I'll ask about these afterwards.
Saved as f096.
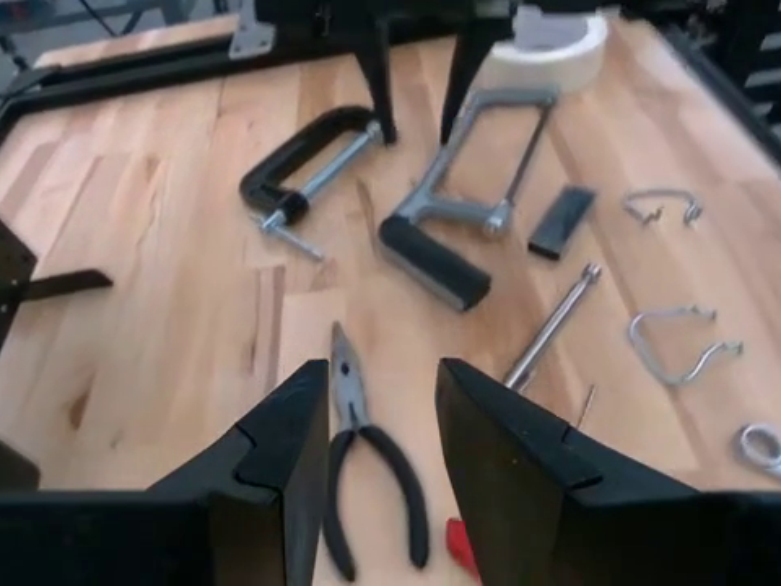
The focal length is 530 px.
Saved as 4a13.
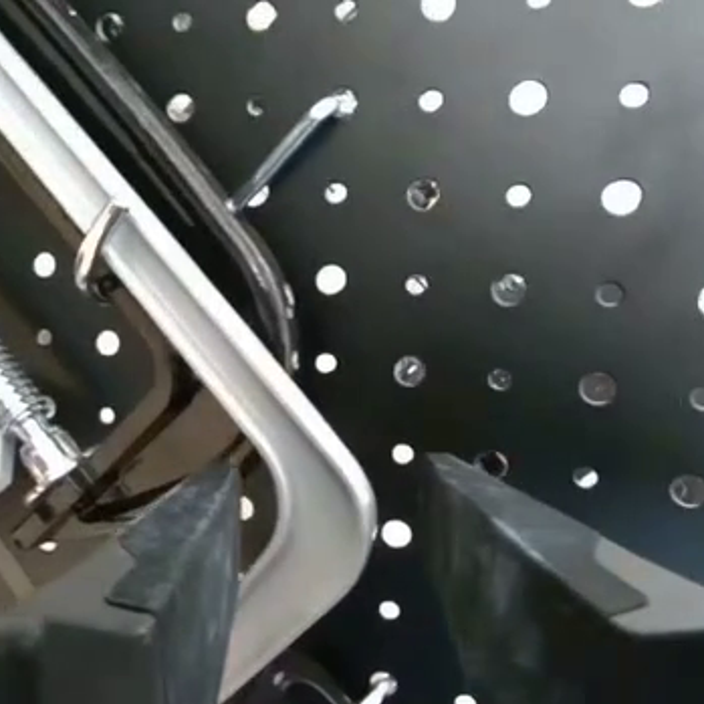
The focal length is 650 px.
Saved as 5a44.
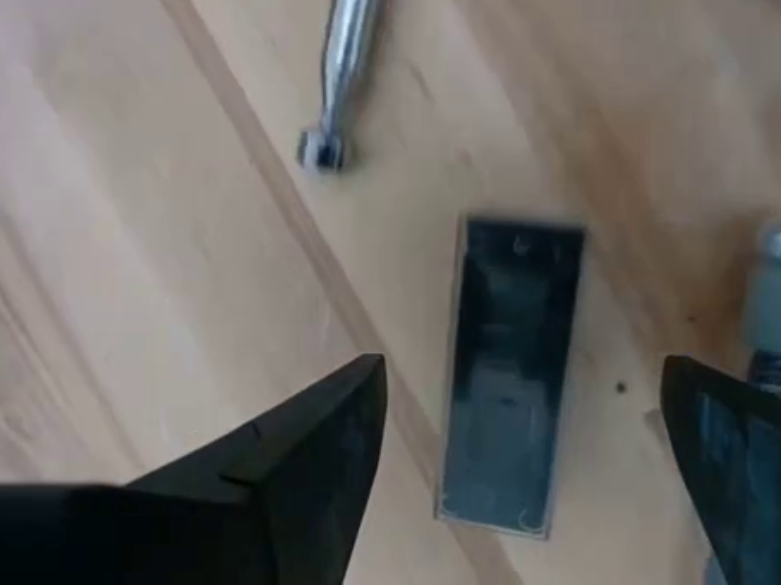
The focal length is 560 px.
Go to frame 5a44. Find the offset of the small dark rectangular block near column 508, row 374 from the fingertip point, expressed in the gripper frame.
left 4 mm, down 1 mm, forward 2 mm
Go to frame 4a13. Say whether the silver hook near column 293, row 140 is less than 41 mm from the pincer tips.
no
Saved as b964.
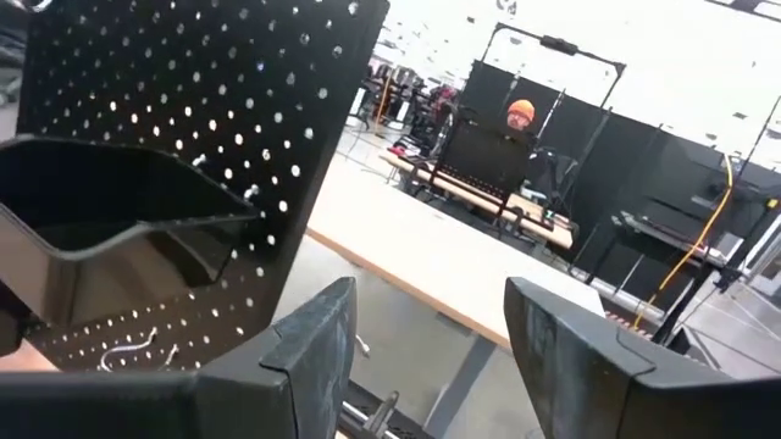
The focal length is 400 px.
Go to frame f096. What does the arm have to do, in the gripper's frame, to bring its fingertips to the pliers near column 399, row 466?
right 22 mm, down 126 mm, forward 139 mm
